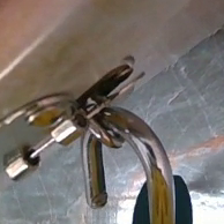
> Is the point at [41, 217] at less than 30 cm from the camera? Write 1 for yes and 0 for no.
1
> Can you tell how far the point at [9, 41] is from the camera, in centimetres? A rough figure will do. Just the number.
5
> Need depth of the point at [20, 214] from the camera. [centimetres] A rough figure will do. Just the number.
19
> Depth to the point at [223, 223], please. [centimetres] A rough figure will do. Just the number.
15
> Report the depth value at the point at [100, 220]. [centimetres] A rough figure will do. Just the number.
17
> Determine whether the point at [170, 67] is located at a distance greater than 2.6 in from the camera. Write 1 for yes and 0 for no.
1
